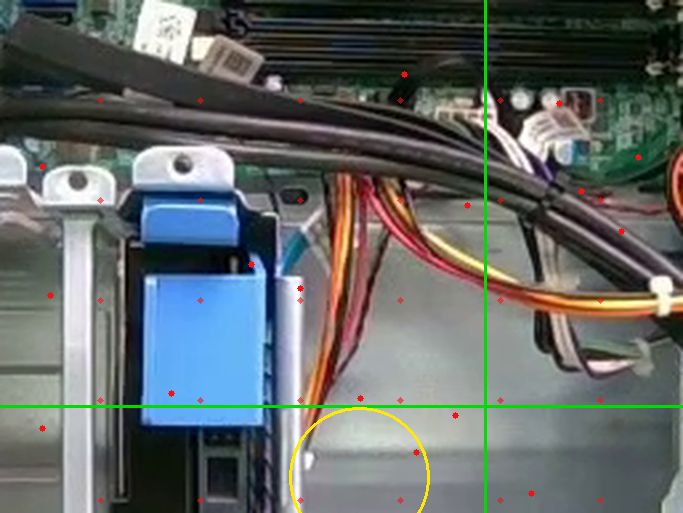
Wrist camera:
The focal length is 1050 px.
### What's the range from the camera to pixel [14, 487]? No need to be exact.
Roughly 32 cm.

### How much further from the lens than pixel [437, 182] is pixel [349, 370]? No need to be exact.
That's about 7 cm.

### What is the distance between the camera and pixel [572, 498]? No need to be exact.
Depth: 35 cm.

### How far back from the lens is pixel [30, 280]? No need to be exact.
I'd say 32 cm.

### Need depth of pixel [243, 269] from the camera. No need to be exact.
The depth is 19 cm.

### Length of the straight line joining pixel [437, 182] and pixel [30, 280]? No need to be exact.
Approximately 13 cm.

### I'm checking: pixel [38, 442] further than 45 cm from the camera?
No.

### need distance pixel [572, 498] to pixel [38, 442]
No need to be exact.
About 17 cm apart.

